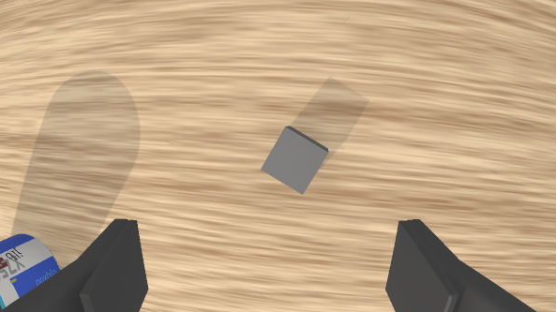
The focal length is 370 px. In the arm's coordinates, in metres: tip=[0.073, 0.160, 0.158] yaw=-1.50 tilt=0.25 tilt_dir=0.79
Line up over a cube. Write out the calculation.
Cube: at (294, 159)
Where the gripper would land: (296, 187)
Offset right in the image ≈ -0.002 m
Offset up in the image ≈ 0.014 m
Image right, in the arm's axes = (cos(yaw), sin(yaw)) = (cos(-1.50), sin(-1.50)) = (0.071, -0.997)
Image up, in the arm's axes = (-sin(yaw), cos(yaw)) = (0.997, 0.071)
Move = offset right × image right + offset up × image up = -0.002 × (0.071, -0.997) + 0.014 × (0.997, 0.071) = (0.014, 0.003) m
Goal = tip + move = (0.073, 0.160) + (0.014, 0.003) = (0.087, 0.163) m
Length of the move = √(0.014² + 0.003²) = 0.014 m
Lined up to begin with (within 0.02 m)? 0.014 < 0.02, so yes
